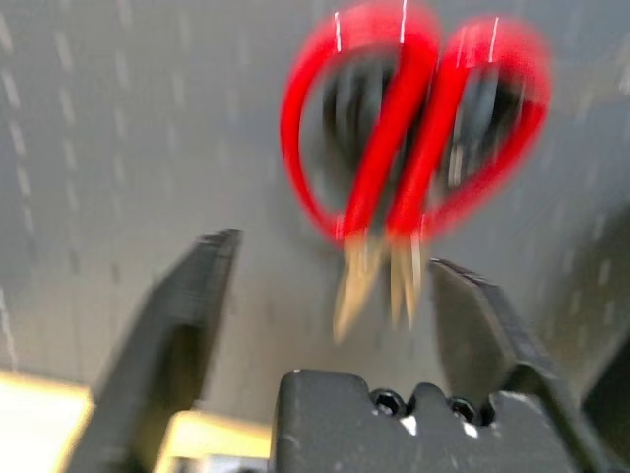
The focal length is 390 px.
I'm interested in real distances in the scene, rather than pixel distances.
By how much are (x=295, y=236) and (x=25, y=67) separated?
5.35 inches

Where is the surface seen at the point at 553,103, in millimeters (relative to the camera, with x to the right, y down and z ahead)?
(100, -55, 158)

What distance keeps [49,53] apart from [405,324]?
0.222m

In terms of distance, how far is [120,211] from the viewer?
0.652ft

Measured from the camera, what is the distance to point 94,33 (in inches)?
5.87

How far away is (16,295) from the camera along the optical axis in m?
0.239

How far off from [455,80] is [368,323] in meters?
0.159

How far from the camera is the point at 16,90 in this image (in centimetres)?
16.3

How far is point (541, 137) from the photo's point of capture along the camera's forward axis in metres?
0.166

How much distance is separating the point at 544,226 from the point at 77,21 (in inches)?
8.85

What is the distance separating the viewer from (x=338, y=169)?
178mm

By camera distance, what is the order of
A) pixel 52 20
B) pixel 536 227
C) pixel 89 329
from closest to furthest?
1. pixel 52 20
2. pixel 536 227
3. pixel 89 329

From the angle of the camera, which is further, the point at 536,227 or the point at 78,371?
the point at 78,371

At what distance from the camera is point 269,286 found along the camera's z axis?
226 mm

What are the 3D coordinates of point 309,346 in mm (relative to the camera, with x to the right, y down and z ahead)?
(-1, 72, 257)

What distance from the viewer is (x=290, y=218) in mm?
197

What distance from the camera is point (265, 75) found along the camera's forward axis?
0.156 meters

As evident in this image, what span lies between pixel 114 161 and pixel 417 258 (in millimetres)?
153

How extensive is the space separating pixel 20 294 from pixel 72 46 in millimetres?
164

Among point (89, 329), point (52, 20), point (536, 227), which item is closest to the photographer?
point (52, 20)

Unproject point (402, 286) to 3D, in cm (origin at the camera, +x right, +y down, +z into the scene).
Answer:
(5.0, 2.6, 21.2)

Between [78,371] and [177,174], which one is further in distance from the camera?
[78,371]

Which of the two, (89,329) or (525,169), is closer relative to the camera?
(525,169)
